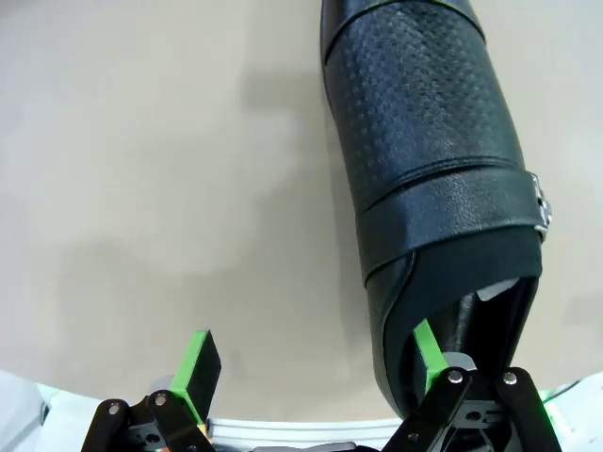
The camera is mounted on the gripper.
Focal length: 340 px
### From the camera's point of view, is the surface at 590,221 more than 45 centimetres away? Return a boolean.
false

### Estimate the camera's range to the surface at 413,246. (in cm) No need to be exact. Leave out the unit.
11

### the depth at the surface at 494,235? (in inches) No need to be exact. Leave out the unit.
4

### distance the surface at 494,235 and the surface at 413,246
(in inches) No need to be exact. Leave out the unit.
1

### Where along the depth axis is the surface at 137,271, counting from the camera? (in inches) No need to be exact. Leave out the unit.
8

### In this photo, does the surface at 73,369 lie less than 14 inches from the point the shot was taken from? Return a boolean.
true

